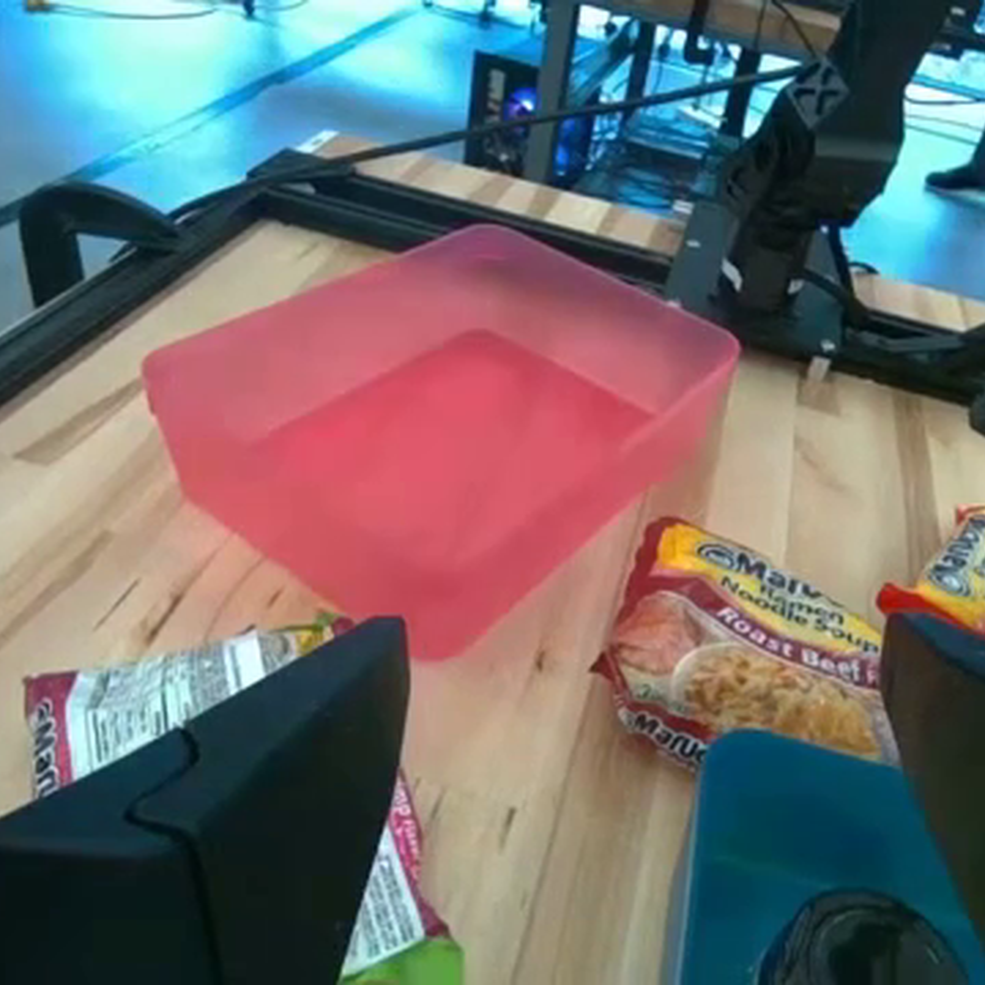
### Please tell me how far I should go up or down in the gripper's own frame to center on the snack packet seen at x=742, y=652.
down 11.5 cm

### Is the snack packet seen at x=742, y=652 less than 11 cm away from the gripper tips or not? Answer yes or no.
no

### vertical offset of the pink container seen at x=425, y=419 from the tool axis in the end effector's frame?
down 7.2 cm

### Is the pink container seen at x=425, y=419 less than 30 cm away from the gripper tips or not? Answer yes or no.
no

